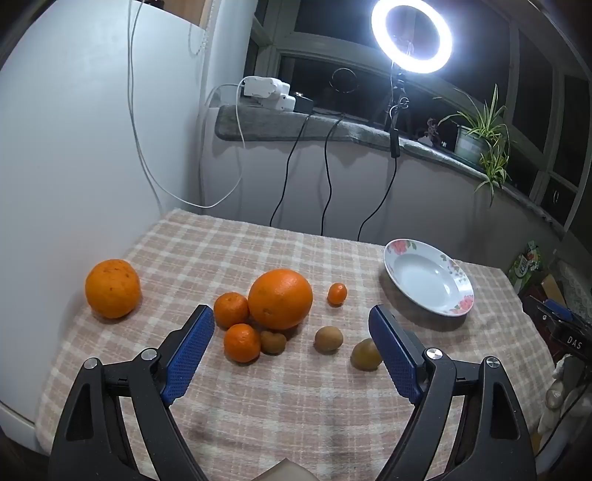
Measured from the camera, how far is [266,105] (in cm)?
47.0

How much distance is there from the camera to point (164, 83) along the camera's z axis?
0.887 feet

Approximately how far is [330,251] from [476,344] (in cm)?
29.0

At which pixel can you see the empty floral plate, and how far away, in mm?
[429, 278], 340 mm

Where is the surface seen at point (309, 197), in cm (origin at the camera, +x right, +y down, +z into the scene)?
(4.3, -12.1, 55.6)

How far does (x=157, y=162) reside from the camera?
33.8cm

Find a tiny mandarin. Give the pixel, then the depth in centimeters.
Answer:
[336, 293], 27.2 centimeters

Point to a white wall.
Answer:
[74,147]

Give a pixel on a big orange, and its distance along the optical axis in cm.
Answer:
(279,299), 20.6 cm

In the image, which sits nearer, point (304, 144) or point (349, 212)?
point (304, 144)

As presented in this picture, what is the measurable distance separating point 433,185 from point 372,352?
1.626 ft

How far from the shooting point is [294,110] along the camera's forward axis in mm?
453

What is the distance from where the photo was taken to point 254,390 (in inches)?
6.85

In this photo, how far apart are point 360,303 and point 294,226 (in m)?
0.354

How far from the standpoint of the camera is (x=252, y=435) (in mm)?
137

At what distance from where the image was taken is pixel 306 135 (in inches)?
18.18

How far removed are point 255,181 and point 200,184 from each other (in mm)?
152

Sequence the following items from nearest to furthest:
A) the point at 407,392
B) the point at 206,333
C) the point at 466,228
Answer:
the point at 407,392
the point at 206,333
the point at 466,228

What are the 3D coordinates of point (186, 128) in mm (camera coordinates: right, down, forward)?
(-227, -253, 405)

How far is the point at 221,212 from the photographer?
0.594 metres

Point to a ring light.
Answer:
(411, 35)

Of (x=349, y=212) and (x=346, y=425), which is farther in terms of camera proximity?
(x=349, y=212)
